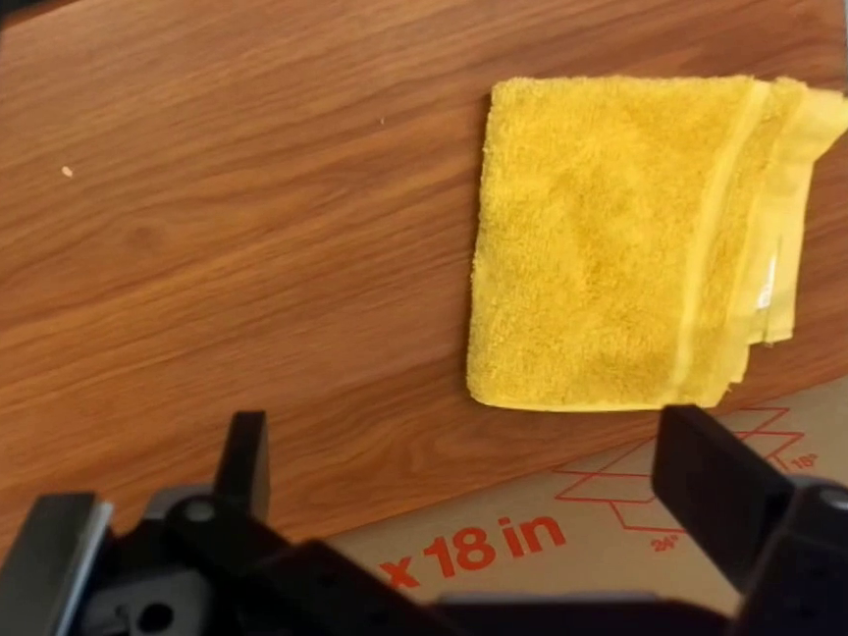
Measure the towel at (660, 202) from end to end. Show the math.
True size ≈ 18.7 cm
Endpoints: (649, 408), (667, 79)
Size in pixels = √((667 - 649)² + (408 - 79)²) = 329 px
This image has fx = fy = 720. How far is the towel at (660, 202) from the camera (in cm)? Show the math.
Depth = focal length × true size / size in pixels = 720 × 18.7 / 329 = 40.9 cm
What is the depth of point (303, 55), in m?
0.373
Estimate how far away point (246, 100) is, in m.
0.380
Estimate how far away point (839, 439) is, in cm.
43.0
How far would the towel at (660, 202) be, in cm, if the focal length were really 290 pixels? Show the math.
Depth = focal length × true size / size in pixels = 290 × 18.7 / 329 = 16.5 cm
